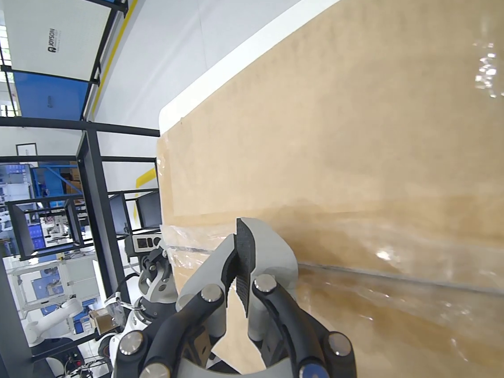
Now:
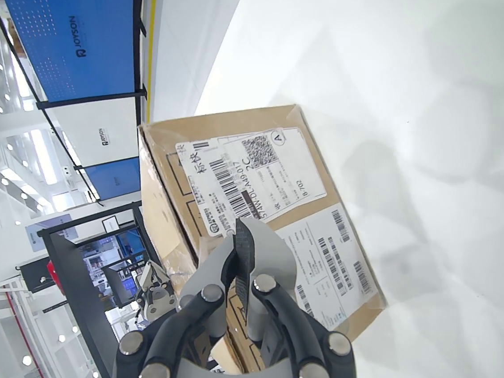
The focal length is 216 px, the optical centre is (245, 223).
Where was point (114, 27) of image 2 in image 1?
out of view
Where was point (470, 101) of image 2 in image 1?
out of view
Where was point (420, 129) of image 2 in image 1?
out of view
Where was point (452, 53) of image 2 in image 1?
out of view
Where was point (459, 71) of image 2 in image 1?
out of view
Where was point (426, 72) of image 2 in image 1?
out of view
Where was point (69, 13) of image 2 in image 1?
out of view
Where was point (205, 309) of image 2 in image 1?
on the gripper
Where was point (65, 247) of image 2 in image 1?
out of view
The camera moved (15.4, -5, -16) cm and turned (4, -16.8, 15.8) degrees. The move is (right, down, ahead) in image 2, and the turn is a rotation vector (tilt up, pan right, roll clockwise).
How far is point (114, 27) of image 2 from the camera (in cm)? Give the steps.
Same point in image 1: out of view, so can't triangulate
Depth ≈ 166.9 cm
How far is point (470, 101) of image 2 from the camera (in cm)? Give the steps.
Same point in image 1: out of view, so can't triangulate
Depth ≈ 12.0 cm
